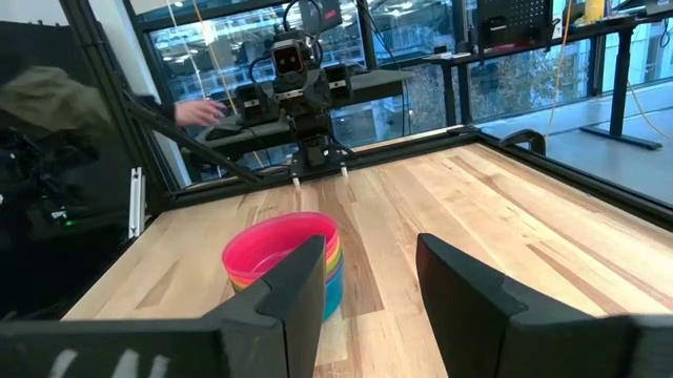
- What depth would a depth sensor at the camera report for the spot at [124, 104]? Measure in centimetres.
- ~67.5 centimeters.
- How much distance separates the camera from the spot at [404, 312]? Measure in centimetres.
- ~33.5 centimeters.
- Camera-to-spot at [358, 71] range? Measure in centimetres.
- ~142.1 centimeters.
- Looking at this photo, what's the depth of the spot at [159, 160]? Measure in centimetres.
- ~75.5 centimeters.
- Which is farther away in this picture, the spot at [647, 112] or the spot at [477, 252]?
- The spot at [647, 112].
